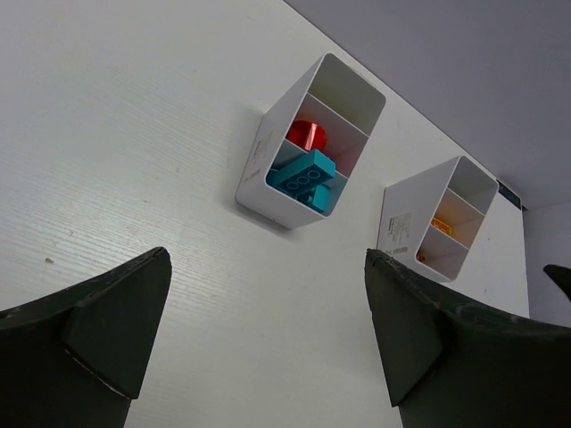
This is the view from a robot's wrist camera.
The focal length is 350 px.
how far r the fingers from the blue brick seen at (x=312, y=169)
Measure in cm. 22.6
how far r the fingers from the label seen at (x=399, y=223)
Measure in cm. 40.6
